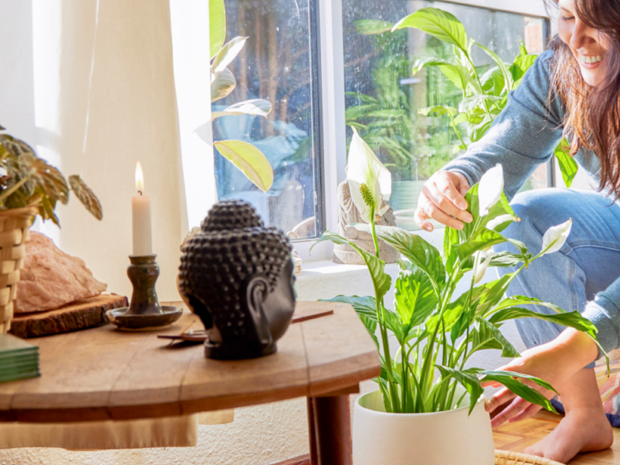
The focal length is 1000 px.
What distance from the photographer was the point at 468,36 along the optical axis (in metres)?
2.45

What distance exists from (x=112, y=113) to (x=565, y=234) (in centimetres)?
62

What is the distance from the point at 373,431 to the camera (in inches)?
54.7

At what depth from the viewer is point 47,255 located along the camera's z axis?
44.4 inches

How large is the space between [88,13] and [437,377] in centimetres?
77

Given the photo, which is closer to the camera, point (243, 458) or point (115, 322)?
point (115, 322)

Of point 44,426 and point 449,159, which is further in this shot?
point 449,159

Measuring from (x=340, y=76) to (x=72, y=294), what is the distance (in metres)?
1.09

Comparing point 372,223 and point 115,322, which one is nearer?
point 115,322

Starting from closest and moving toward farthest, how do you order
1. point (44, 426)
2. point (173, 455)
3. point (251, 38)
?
point (44, 426)
point (173, 455)
point (251, 38)

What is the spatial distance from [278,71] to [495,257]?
2.38 feet

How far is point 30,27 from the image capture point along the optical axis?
4.19ft

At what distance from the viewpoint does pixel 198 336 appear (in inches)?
37.8

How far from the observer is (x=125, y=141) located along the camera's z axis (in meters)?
1.33

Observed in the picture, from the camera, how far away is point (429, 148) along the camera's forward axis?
2.34 m

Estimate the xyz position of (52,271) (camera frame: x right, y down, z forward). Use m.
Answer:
(-0.28, 0.04, 1.11)

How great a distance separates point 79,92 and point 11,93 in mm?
84

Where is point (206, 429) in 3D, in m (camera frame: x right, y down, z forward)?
(-0.16, 0.31, 1.62)

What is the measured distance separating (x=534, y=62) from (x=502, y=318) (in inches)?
24.7

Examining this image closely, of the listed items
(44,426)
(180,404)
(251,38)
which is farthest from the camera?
(251,38)

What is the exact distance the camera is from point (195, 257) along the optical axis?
34.3 inches

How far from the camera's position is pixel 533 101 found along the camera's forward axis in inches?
69.4

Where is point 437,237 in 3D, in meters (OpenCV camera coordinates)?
(0.28, 0.01, 2.17)
